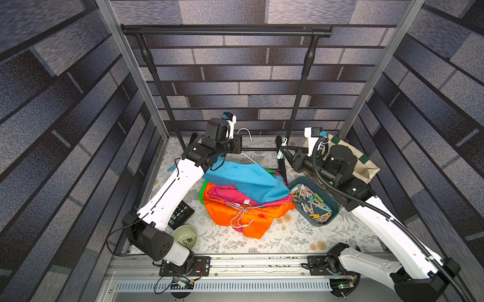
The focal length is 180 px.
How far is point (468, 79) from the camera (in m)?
0.546
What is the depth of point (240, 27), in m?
0.790
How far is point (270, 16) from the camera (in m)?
0.764
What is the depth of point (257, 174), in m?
0.751
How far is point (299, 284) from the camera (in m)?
0.721
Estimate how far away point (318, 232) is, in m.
0.847
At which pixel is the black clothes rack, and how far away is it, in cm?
(313, 34), 57.0 cm
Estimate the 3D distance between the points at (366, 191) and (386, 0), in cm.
78.0
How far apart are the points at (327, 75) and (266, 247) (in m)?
0.902
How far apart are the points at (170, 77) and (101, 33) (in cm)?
30.4
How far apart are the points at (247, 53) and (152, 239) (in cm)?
84.6
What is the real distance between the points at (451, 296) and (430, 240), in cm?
16.7
